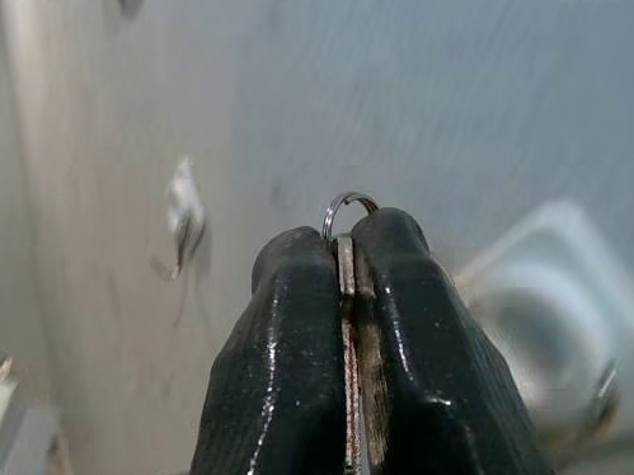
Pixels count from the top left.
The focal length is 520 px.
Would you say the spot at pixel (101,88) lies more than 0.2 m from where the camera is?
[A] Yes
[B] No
[A]
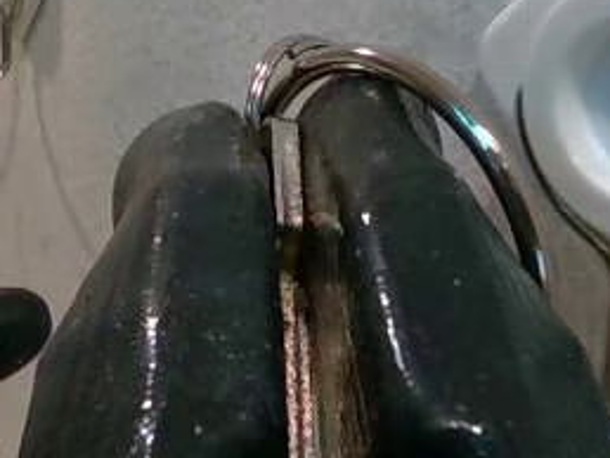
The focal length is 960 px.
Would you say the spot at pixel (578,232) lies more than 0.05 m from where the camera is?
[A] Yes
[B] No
[A]
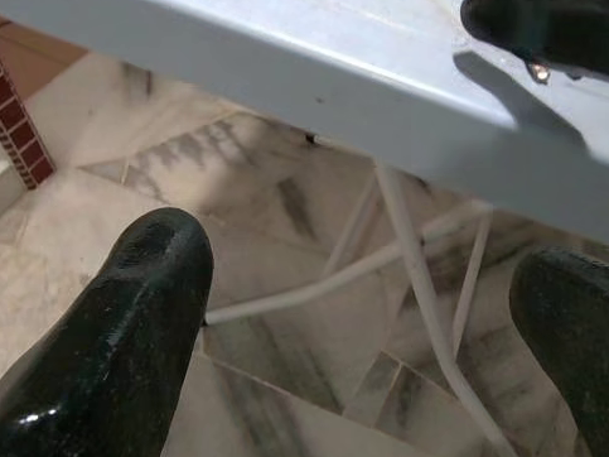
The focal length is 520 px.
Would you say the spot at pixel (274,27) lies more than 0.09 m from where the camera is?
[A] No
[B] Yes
[B]
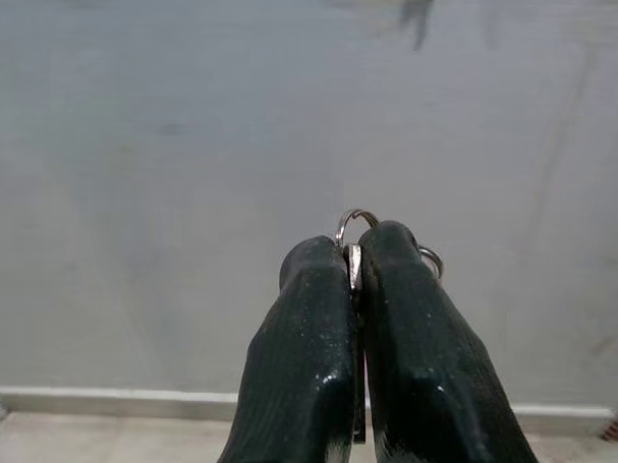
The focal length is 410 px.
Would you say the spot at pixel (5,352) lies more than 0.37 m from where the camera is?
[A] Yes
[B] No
[A]
